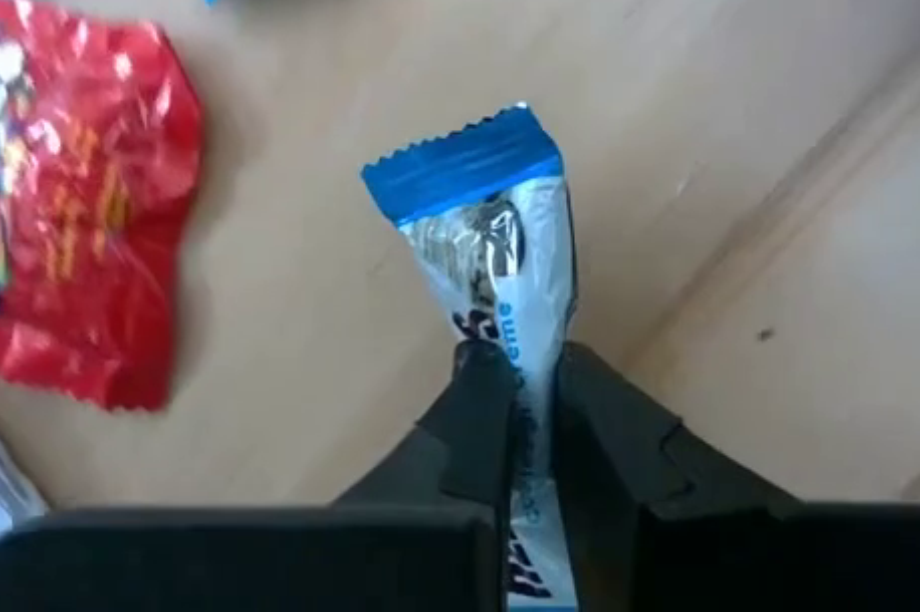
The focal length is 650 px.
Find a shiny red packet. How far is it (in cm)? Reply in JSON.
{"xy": [57, 93], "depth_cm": 13.2}
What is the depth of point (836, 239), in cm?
12.1
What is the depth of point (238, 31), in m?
0.134
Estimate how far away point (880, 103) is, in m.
0.118
